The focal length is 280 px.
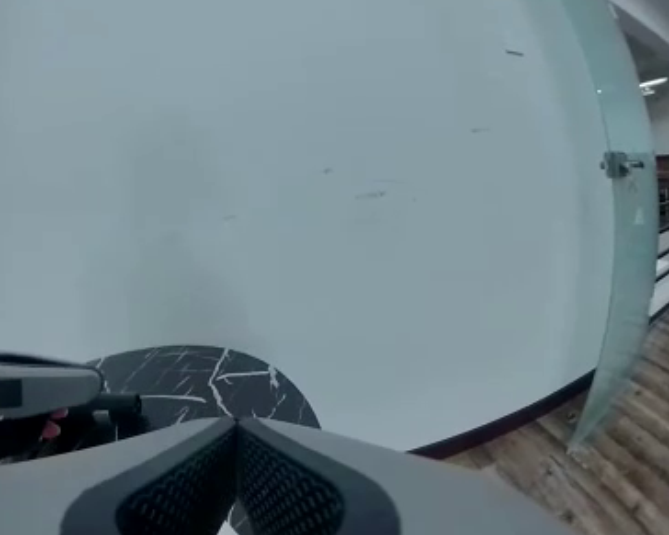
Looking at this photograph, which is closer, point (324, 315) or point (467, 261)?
point (324, 315)

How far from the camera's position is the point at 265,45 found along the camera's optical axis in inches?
23.49

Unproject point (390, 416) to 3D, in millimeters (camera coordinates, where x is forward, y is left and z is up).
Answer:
(863, -201, -475)

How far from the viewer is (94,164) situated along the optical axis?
0.514 m

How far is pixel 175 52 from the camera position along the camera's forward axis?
0.533m

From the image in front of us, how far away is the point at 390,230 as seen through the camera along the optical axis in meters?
0.756

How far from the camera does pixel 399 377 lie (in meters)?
0.843

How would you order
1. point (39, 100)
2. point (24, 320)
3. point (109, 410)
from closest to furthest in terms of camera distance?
point (109, 410)
point (39, 100)
point (24, 320)

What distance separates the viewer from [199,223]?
61.9 cm

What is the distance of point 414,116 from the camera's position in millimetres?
728

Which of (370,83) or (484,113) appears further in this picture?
(484,113)

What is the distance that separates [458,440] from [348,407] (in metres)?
0.557

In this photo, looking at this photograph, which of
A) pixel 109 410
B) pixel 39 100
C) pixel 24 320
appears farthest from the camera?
pixel 24 320

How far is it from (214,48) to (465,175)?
0.760 m

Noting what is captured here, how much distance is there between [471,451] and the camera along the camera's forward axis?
1.043m

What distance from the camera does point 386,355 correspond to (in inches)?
32.12

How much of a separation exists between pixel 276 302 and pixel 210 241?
23.1cm

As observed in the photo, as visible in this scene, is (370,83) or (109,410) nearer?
(109,410)

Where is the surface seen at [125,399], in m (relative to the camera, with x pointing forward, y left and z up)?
(0.308, 0.299, -0.203)

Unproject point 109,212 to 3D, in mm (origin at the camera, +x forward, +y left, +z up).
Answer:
(545, 561, 152)

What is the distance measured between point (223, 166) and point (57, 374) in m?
0.608

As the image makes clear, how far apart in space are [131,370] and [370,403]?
0.689 m

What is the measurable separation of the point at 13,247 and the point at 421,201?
3.921ft
